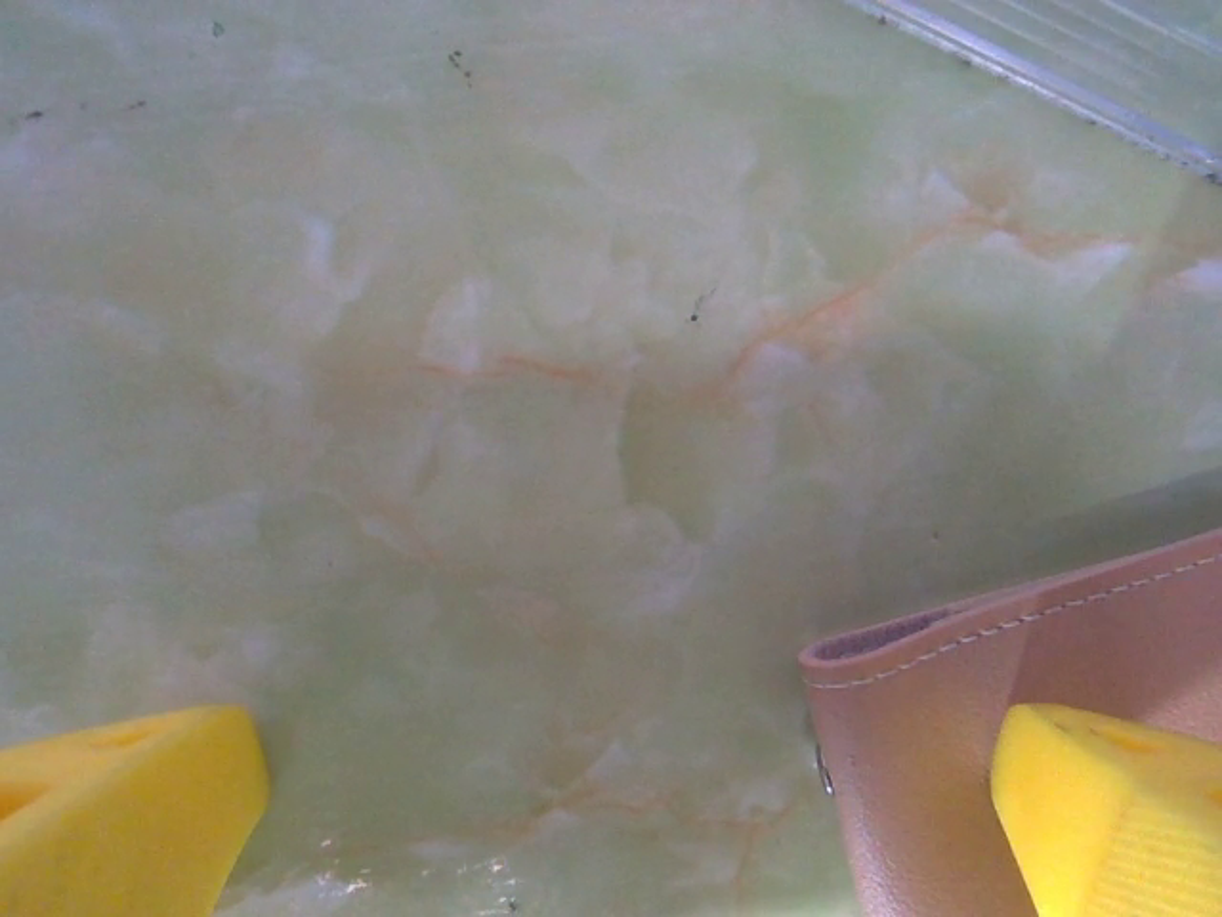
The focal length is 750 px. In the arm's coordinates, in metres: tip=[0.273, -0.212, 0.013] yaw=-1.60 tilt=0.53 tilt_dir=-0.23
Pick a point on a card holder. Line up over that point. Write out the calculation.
Card holder: pixel (957, 736)
Going straight down, the gripper lands at: (617, 687)
Gap right in the image ≈ 0.042 m
Gap up in the image ≈ -0.004 m
Image right, in the arm's axes = (cos(yaw), sin(yaw)) = (cos(-1.60), sin(-1.60)) = (-0.029, -1.000)
Image up, in the arm's axes = (-sin(yaw), cos(yaw)) = (1.000, -0.029)
Move = gap right × image right + gap up × image up = 0.042 × (-0.029, -1.000) + (-0.004) × (1.000, -0.029) = (-0.005, -0.042) m
Goal = tip + move = (0.273, -0.212) + (-0.005, -0.042) = (0.268, -0.254) m
Distance to move = √((-0.005)² + (-0.042)²) = 0.042 m
Lined up before moving (within 0.02 m)? 0.042 ≥ 0.02, so no
